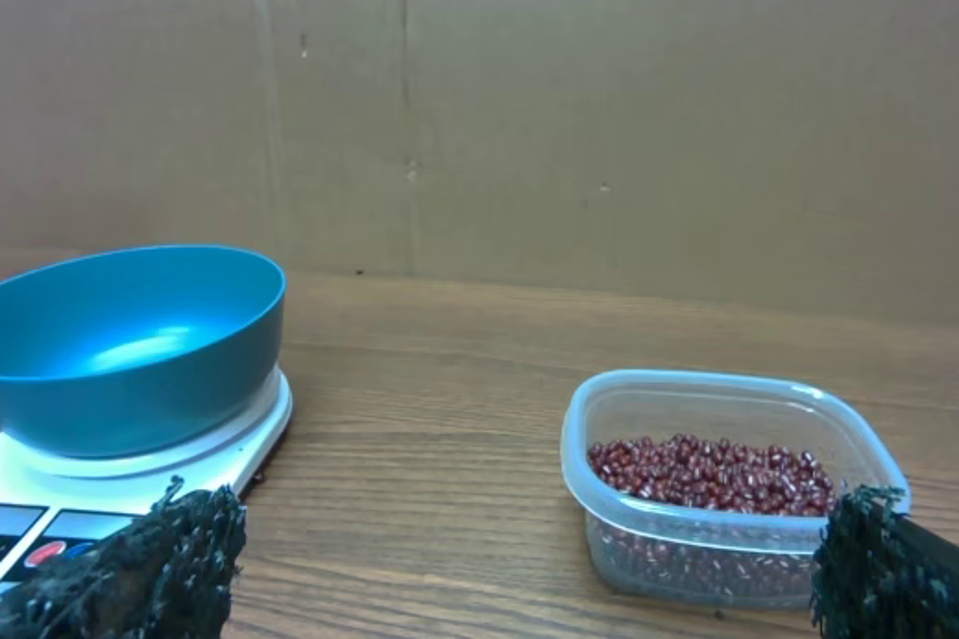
1. Quick check: is the blue bowl at pixel (119, 346) on the right side of the gripper?
No
2. Would moving the white scale at pixel (39, 503) left or right bring it to the horizontal centre of the image?
Right
3. Judging by the image, which way, down or up, should the blue bowl at pixel (119, 346) go to reach the white scale at pixel (39, 503)?
Down
